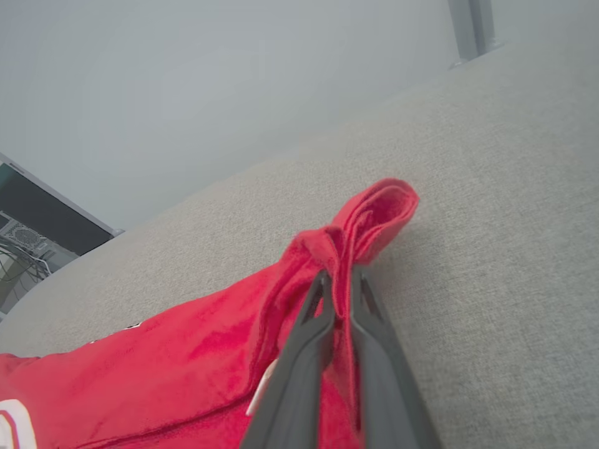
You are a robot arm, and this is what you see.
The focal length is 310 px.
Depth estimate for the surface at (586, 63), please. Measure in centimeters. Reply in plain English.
Along the camera's viewing axis, the surface at (586, 63) is 20.4 cm out.
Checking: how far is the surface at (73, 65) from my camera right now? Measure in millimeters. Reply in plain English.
The z-distance from the camera to the surface at (73, 65) is 655 mm.
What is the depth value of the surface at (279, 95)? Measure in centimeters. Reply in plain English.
From where the picture was taken, the surface at (279, 95) is about 64.2 cm away.
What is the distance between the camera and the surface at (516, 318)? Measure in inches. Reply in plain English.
The distance from the camera to the surface at (516, 318) is 4.9 in.
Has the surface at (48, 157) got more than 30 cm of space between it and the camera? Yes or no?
Yes
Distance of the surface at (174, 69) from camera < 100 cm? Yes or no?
Yes
